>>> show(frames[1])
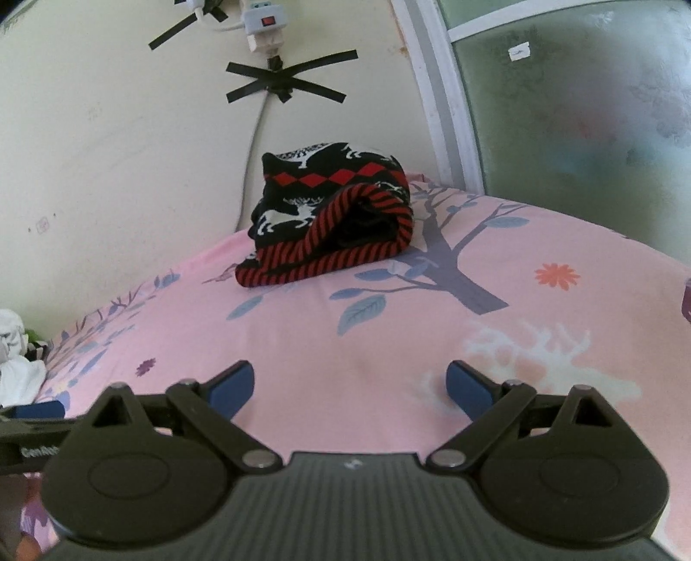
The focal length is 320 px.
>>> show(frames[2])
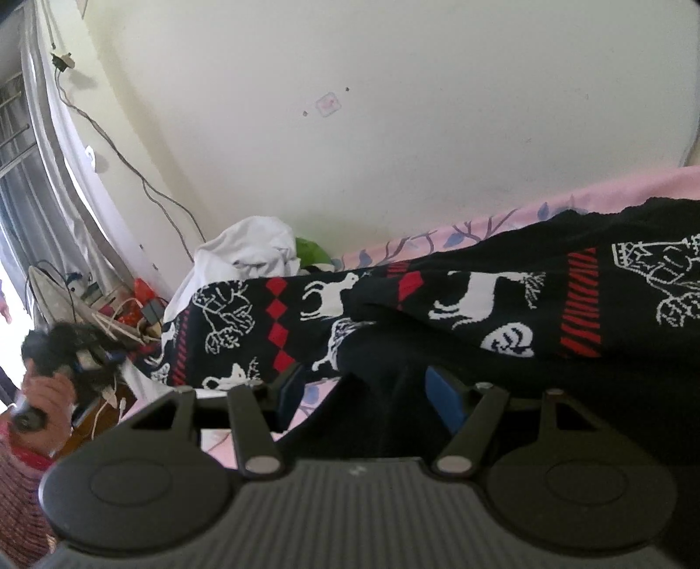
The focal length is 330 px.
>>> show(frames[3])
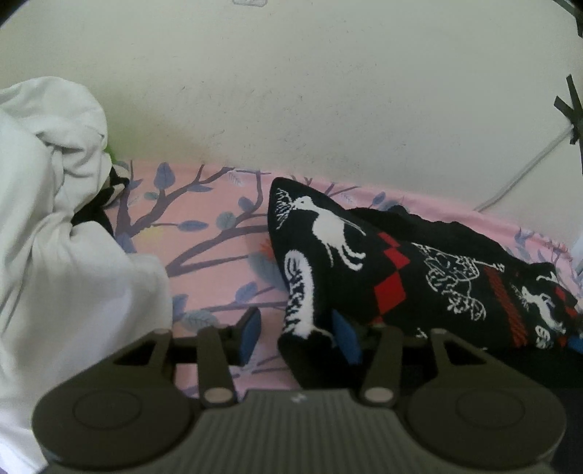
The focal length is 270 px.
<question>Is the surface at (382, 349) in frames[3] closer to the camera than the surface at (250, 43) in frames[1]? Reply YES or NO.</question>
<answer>YES</answer>
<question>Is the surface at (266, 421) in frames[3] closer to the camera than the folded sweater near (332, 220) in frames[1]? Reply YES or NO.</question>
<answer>YES</answer>
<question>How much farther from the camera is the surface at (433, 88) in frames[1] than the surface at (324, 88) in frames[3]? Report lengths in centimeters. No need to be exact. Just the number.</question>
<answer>25</answer>
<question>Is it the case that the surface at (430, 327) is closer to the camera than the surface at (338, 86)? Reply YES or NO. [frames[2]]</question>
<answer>YES</answer>
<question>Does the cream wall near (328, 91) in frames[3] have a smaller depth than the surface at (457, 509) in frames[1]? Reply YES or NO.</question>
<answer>NO</answer>
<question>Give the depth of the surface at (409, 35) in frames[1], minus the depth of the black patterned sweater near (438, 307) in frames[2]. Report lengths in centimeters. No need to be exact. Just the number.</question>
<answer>22</answer>
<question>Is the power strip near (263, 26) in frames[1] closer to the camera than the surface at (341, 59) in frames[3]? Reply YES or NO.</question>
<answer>NO</answer>
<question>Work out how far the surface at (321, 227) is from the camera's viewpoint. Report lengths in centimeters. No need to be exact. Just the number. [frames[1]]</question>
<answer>27</answer>
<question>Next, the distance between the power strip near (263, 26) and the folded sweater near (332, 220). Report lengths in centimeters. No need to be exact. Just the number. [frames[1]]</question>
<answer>38</answer>
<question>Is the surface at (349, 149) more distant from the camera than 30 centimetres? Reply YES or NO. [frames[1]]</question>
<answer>YES</answer>
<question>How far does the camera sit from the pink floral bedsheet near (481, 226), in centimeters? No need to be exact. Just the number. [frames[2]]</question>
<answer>34</answer>
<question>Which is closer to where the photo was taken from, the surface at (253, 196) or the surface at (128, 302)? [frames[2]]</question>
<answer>surface at (253, 196)</answer>
